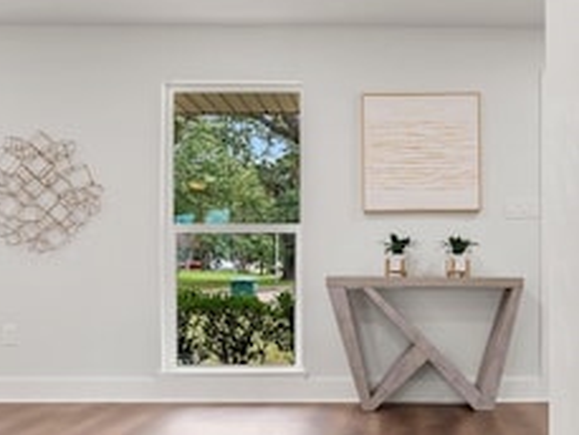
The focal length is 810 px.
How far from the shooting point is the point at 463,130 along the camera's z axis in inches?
210

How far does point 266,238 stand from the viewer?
558cm

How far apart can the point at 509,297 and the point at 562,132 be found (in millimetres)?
2425

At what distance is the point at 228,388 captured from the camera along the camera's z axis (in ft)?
18.0

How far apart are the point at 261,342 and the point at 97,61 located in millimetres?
2184

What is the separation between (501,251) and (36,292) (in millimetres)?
3115

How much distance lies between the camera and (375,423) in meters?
4.64

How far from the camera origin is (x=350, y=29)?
18.0 feet

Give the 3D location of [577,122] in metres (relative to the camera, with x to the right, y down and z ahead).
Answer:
(0.91, -0.30, 2.45)

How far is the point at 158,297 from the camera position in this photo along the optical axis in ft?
18.2

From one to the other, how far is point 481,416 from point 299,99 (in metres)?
2.41

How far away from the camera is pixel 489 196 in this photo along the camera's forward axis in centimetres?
529

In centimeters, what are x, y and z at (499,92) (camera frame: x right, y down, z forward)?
(142, -84, 533)

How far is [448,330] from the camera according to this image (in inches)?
207

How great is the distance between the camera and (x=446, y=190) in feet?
17.4

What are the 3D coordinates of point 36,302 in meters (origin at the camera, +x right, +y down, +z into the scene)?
(-1.64, 0.57, 5.65)

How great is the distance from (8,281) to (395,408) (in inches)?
106

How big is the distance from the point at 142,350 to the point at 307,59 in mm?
2233
